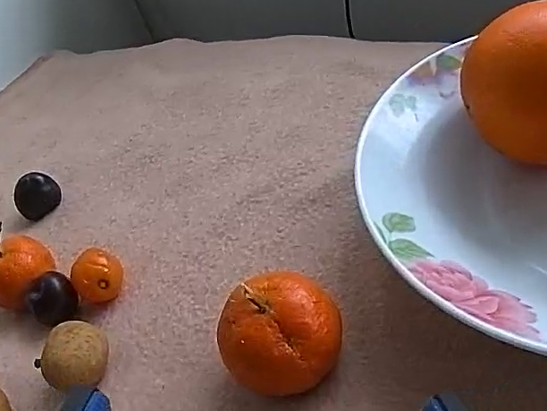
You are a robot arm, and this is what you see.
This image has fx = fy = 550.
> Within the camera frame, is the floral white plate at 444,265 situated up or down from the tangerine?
Up
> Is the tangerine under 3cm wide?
No
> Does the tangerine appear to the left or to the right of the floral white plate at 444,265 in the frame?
Left
